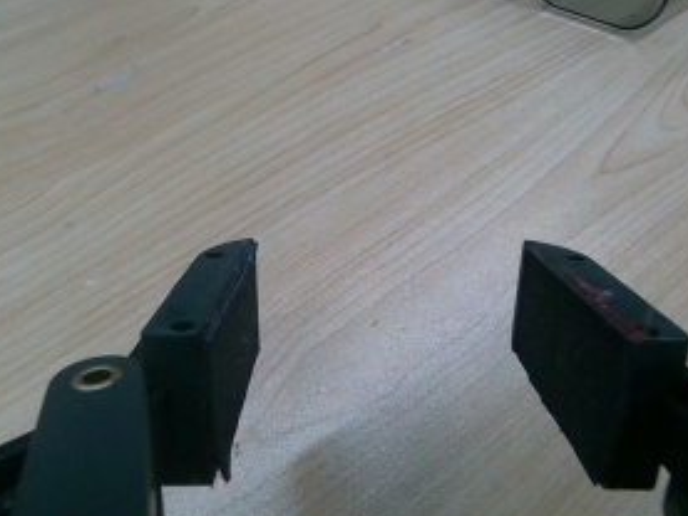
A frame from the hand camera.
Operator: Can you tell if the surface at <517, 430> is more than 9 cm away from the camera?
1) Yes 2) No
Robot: 1) Yes
